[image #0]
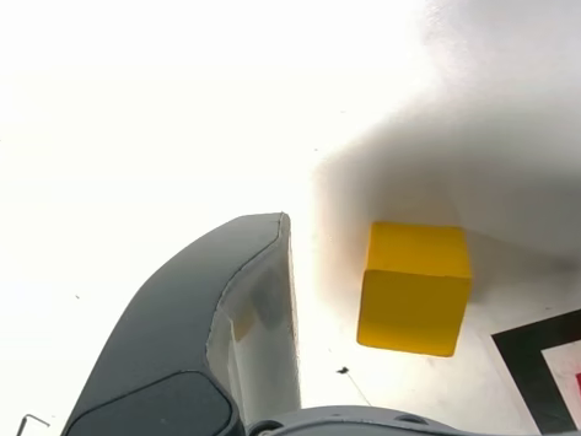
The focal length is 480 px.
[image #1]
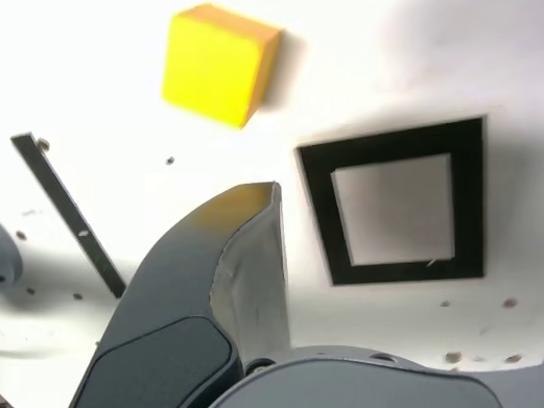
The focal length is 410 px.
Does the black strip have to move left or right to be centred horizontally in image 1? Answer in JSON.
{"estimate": "left"}
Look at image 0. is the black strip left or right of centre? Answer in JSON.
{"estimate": "right"}
